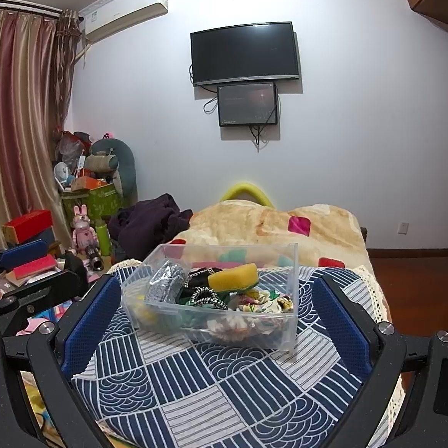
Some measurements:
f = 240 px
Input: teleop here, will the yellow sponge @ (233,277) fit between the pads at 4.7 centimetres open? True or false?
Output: true
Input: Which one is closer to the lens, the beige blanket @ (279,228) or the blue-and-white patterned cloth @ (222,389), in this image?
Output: the blue-and-white patterned cloth
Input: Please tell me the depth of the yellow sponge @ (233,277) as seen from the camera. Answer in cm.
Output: approximately 30.0 centimetres
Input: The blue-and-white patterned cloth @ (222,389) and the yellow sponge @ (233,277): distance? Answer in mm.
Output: approximately 146 millimetres
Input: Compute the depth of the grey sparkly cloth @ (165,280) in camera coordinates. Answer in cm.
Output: approximately 32.0 centimetres
